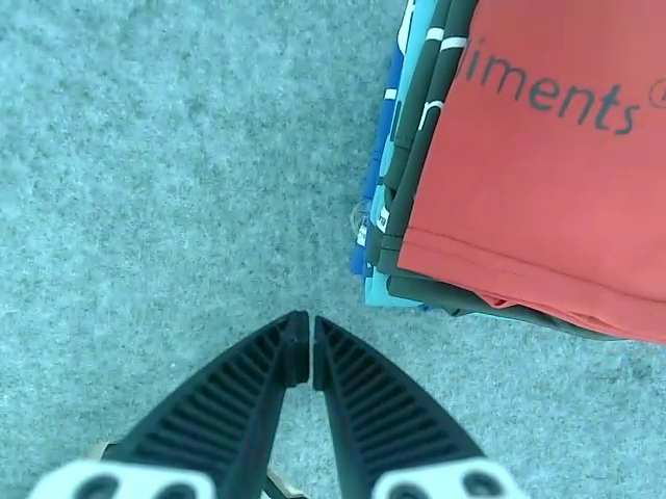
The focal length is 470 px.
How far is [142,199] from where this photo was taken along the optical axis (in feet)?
0.786

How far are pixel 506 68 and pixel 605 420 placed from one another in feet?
0.773

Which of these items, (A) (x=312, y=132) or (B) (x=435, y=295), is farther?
(A) (x=312, y=132)

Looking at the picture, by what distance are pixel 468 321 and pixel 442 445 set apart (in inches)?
7.70

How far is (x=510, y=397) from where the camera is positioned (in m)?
0.287

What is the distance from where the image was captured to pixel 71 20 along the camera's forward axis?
0.219m

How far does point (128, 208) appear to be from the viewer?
0.240m

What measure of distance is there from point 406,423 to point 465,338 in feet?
0.638

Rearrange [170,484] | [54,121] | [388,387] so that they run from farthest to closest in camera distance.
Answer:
[54,121]
[388,387]
[170,484]

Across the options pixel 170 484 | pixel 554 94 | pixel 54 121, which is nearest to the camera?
pixel 170 484

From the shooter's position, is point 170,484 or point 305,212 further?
point 305,212

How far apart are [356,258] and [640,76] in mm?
147

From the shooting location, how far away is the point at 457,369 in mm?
279

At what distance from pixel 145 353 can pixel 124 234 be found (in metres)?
0.066

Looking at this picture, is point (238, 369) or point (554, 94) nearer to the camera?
point (238, 369)

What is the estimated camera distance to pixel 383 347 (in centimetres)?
27.1

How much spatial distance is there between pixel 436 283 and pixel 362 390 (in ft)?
0.365

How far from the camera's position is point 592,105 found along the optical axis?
187 mm

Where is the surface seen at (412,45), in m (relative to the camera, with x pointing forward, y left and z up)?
(0.215, -0.031, 0.094)

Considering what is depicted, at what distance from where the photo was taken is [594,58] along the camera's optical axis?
18.3 centimetres

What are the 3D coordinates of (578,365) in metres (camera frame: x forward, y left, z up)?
(0.288, -0.143, -0.071)

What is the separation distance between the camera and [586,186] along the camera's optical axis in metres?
0.191

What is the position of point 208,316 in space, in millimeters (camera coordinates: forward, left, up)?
(256, 74, -36)
